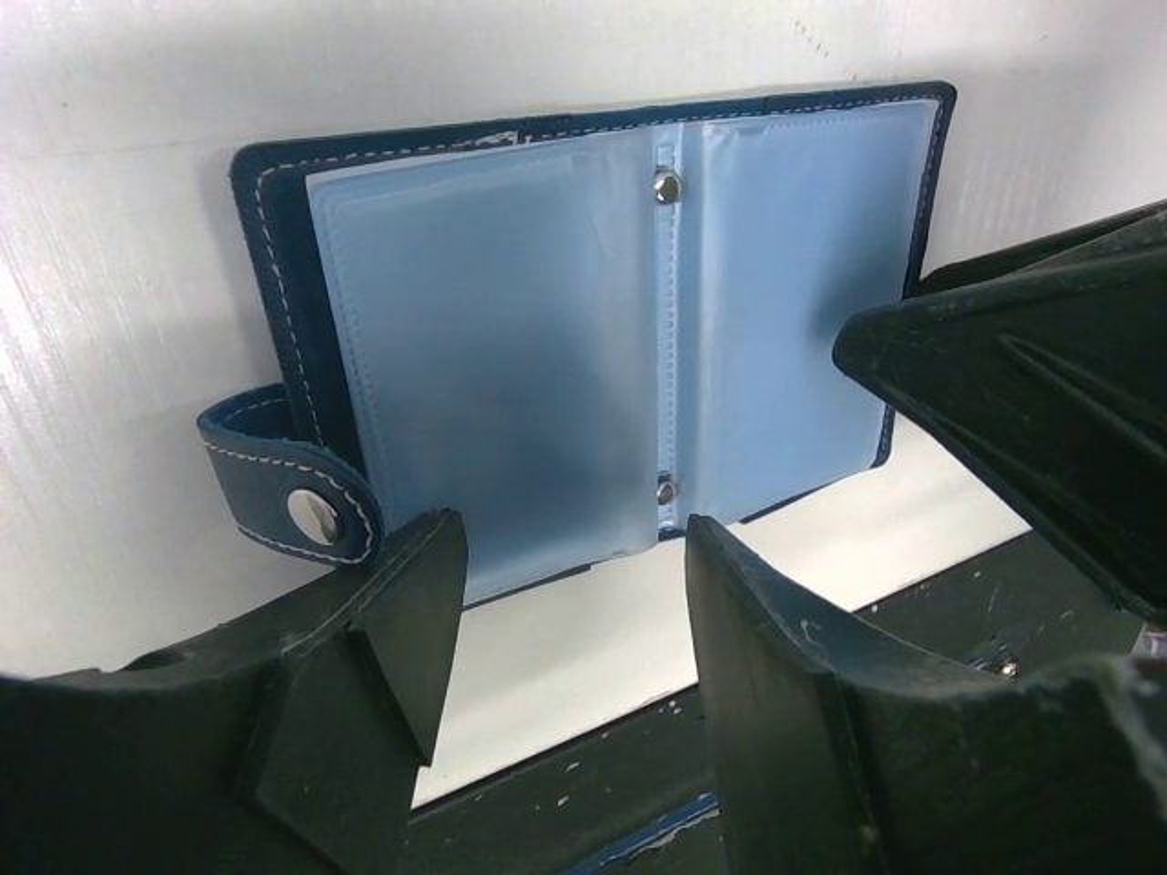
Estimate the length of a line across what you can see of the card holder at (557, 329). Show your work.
True size ~ 9.6 cm
Edges: (564, 118), (604, 559)
Size in the image = sqrt((604 - 564)**2 + (559 - 118)**2) = 443 px
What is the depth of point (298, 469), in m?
0.10
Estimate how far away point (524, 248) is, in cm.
12.8
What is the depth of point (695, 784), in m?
0.25
